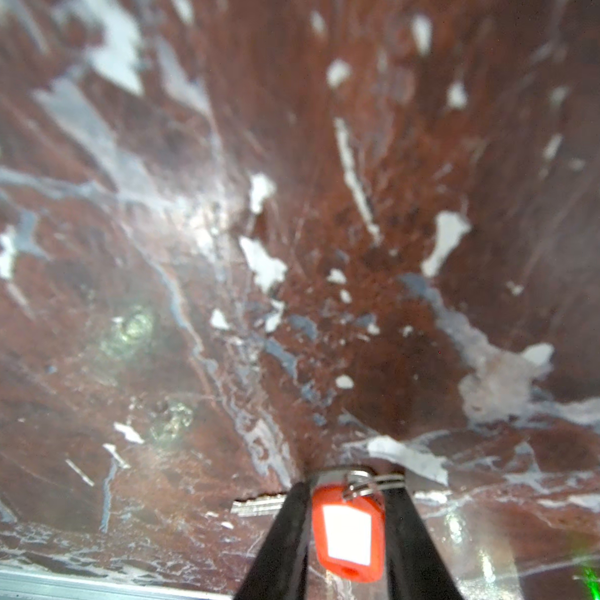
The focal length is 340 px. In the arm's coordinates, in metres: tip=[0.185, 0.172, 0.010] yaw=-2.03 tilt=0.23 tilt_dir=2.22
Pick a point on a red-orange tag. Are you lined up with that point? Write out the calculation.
Red-orange tag: at (347, 523)
Where the gripper would land: (339, 498)
Gap right in the picture ≈ 0.002 m
Gap up in the picture ≈ -0.007 m
Picture right, in the arm's axes = (cos(yaw), sin(yaw)) = (cos(-2.03), sin(-2.03)) = (-0.443, -0.896)
Picture up, in the arm's axes = (-sin(yaw), cos(yaw)) = (0.896, -0.443)
Move = gap right * picture right + gap up * picture up = 0.002 * (-0.443, -0.896) + (-0.007) * (0.896, -0.443) = (-0.007, 0.001) m
Goal = tip + move = (0.185, 0.172) + (-0.007, 0.001) = (0.178, 0.173) m
Length of the move = sqrt((-0.007)^2 + 0.001^2) = 0.007 m
Lined up (within 0.02 m)? 0.007 < 0.02, so yes
